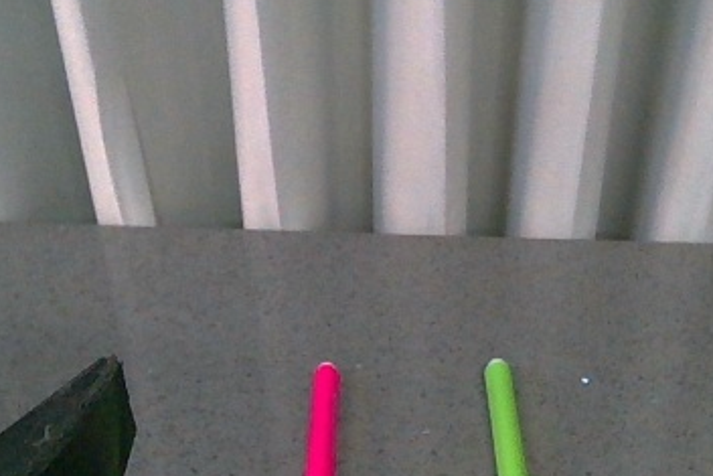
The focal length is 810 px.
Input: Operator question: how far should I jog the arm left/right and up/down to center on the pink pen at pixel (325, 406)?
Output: 1.6 inches to the left, 10.4 inches down
